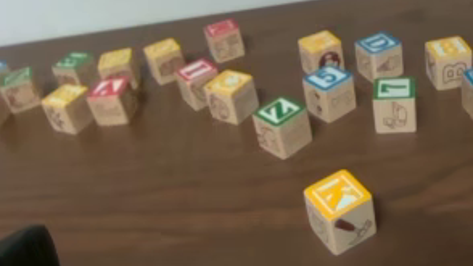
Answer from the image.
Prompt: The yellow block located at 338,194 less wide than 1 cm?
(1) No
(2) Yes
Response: 1

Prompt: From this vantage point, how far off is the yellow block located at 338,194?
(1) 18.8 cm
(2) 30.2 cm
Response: 2

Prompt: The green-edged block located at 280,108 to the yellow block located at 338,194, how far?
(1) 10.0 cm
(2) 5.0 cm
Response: 1

